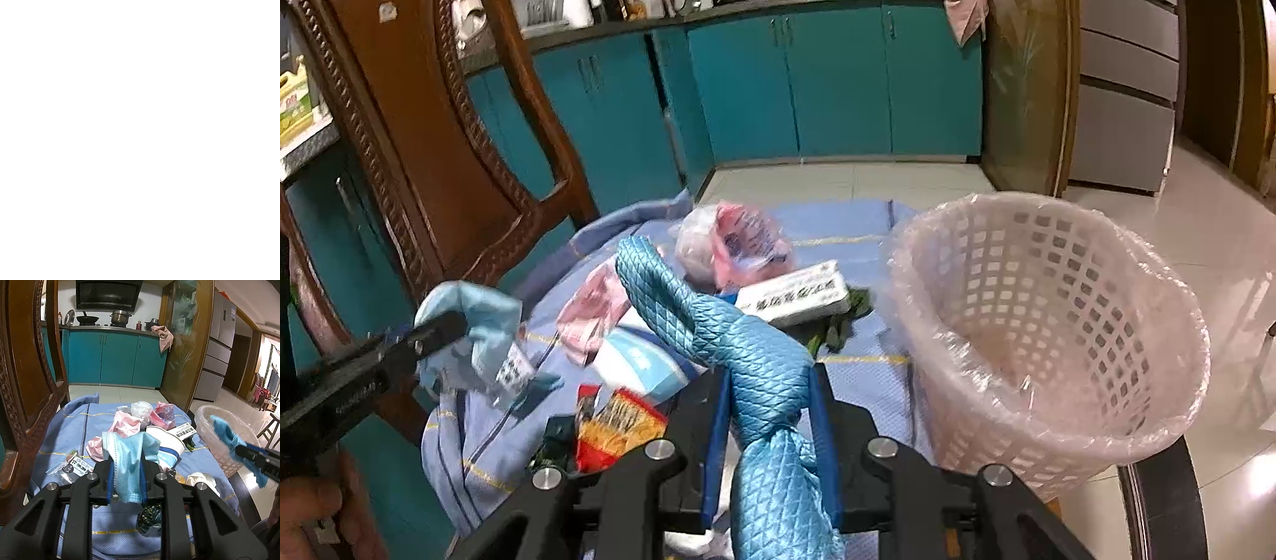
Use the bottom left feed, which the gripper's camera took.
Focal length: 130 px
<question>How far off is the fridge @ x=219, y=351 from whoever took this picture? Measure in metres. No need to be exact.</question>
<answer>1.48 m</answer>
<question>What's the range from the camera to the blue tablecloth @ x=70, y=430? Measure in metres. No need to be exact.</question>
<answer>0.30 m</answer>
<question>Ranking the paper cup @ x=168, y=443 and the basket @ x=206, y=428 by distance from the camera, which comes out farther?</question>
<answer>the basket</answer>
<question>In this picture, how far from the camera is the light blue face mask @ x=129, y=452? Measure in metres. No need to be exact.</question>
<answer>0.10 m</answer>
